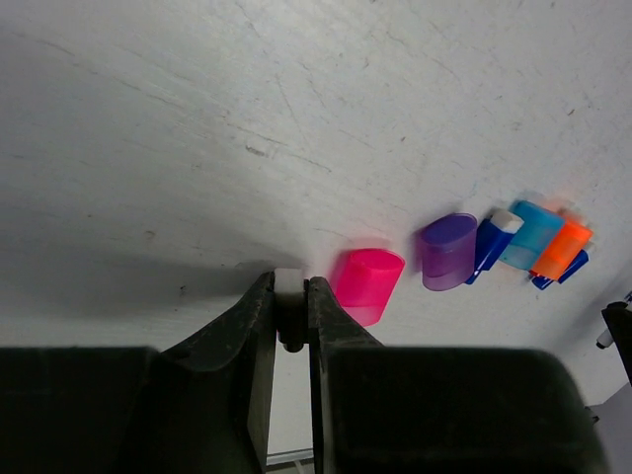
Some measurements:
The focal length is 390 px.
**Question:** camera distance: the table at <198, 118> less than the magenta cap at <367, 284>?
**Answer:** yes

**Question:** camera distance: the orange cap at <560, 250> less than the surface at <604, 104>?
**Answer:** no

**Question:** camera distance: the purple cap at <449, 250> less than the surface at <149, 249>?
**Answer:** no

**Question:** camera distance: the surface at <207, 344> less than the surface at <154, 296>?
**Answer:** yes

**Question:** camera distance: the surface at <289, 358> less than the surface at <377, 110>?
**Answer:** no

